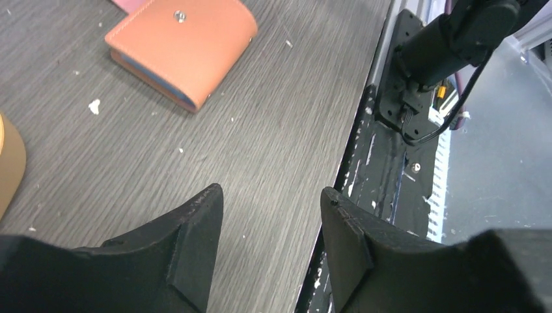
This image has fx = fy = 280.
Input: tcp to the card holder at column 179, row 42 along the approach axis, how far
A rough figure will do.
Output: 5 in
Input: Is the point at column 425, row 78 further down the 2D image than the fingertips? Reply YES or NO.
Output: NO
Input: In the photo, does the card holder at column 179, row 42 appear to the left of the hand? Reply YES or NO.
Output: YES
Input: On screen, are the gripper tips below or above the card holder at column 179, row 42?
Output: below
